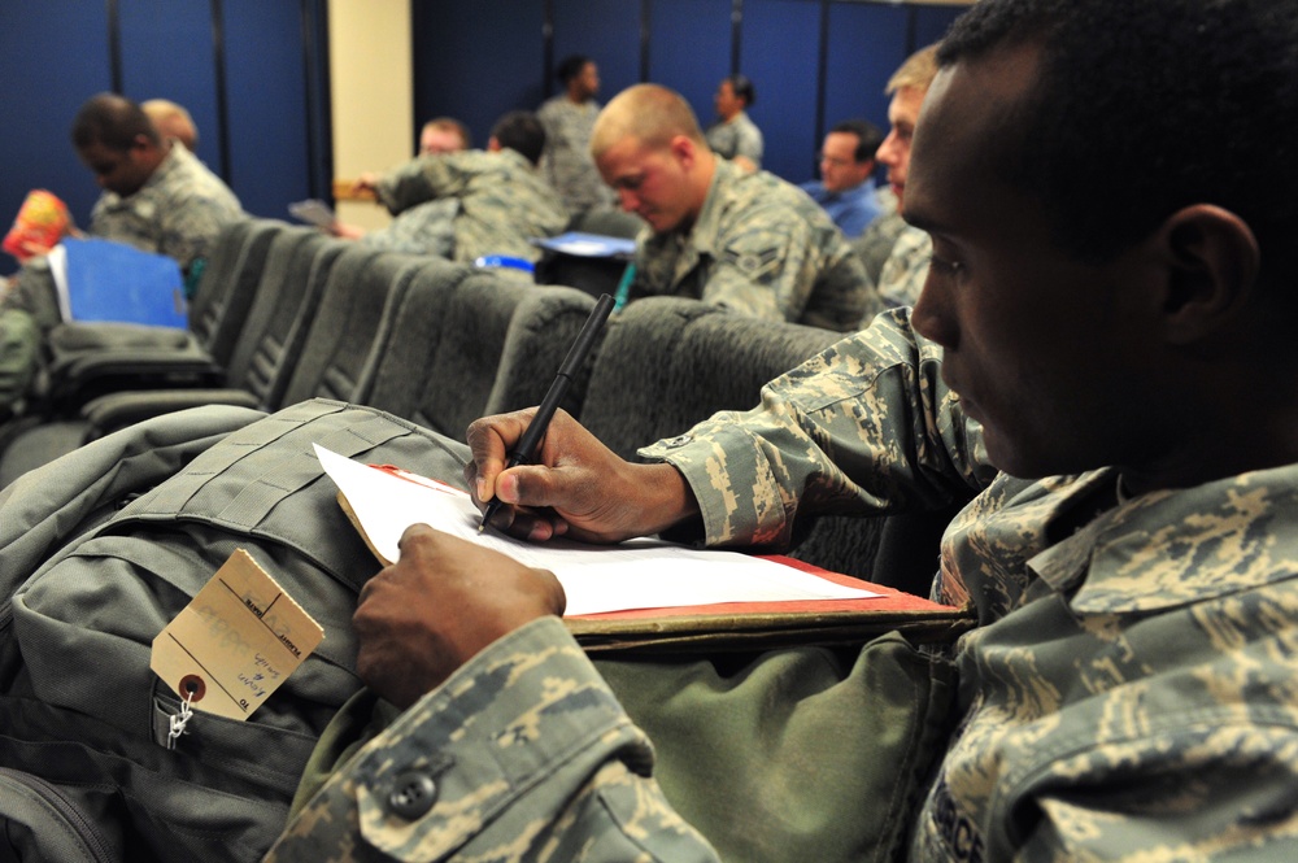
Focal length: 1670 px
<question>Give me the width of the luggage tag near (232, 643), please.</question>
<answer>Just about 0.06 m.</answer>
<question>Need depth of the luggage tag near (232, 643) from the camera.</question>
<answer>About 0.88 m from the camera.</answer>
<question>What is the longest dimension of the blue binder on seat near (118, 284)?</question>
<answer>Probably 0.23 m.</answer>
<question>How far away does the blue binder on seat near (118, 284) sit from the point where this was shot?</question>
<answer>Depth: 2.71 m.</answer>
